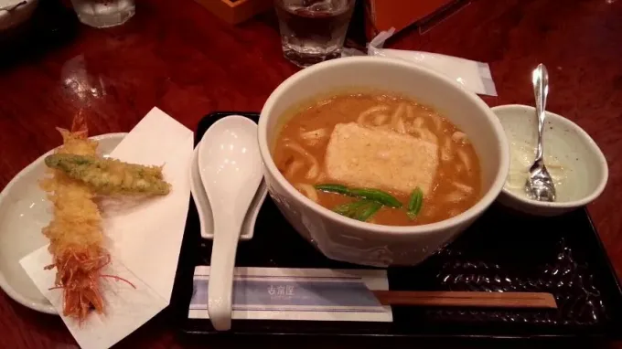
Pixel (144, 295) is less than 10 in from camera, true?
No.
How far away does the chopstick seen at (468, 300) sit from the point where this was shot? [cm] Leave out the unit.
55.9
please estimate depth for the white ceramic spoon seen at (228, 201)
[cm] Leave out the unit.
59.5
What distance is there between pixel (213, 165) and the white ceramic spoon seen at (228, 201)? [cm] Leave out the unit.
4.0
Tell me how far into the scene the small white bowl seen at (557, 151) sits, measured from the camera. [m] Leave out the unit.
0.677
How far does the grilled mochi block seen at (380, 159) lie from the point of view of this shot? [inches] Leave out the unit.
22.8
